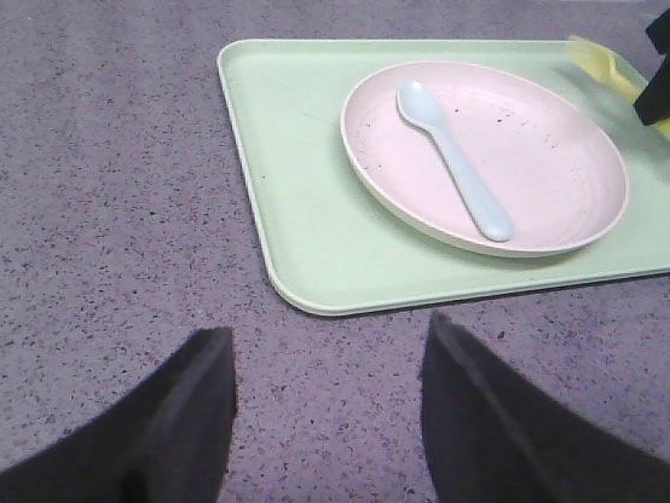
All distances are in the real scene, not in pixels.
> Measure how far point (624, 357) and point (207, 351) are from each other.
approximately 12.0 inches
> Which is nearer to the camera, would you say: point (342, 343) or point (35, 119)?
point (342, 343)
> Find out if point (287, 350) is farther than 29 inches from the camera
no
> Range to point (207, 351)?
approximately 4.1 inches
> Need the closer of point (299, 7) and point (624, 357) to the camera.
point (624, 357)
> From where this photo was taken, how far away is point (398, 386)?
approximately 12.0 inches
> How far are point (35, 119) and point (299, 7) from each other?
approximately 10.7 inches
